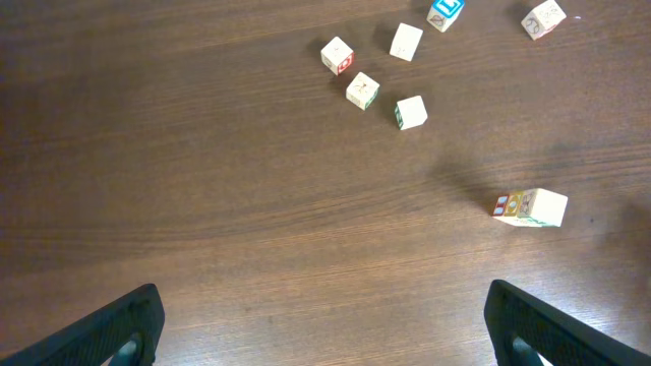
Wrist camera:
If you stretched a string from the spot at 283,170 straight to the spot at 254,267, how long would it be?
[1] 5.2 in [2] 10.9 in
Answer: [1]
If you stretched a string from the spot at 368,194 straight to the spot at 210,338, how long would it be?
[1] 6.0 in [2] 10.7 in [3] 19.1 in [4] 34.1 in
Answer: [2]
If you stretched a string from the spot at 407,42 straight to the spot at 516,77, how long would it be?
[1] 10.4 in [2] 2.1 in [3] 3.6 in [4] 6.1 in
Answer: [4]
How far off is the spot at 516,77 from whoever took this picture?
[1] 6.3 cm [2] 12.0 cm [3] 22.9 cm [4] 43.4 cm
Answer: [4]
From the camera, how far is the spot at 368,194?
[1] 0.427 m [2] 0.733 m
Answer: [1]
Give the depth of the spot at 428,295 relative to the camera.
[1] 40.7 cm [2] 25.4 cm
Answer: [1]
